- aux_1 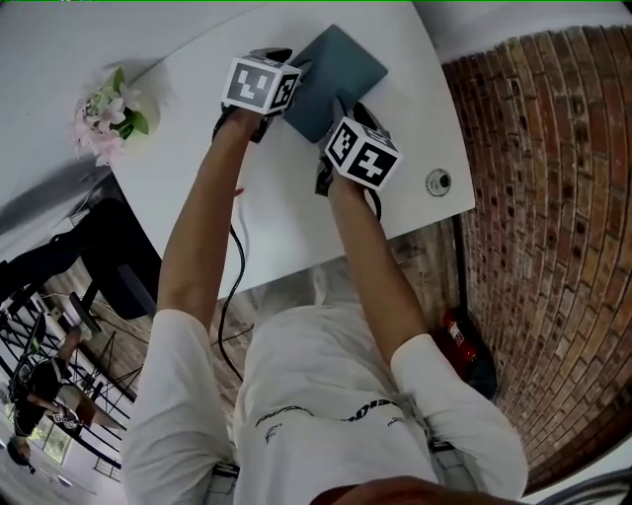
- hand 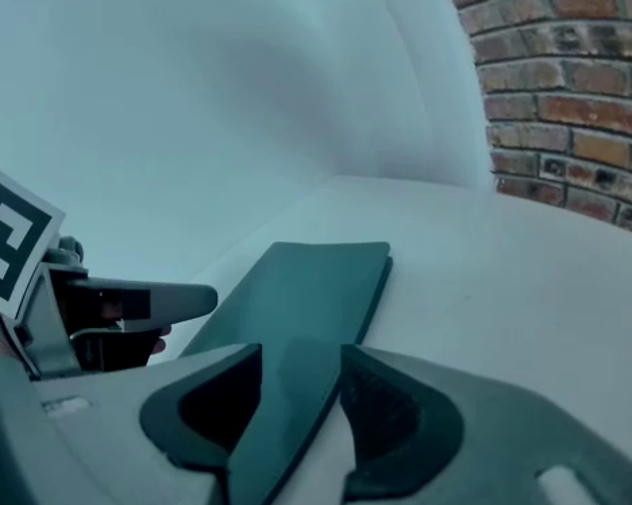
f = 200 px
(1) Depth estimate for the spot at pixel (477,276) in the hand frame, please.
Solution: 13.2 cm
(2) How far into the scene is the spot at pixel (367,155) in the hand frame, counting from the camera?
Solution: 41.9 cm
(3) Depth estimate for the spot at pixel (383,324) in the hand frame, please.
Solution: 13.9 cm
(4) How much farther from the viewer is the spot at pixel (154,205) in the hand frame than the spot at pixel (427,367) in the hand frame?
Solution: 17.9 cm
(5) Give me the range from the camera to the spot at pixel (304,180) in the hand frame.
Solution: 36.7 cm
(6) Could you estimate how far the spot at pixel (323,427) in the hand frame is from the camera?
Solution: 10.9 cm
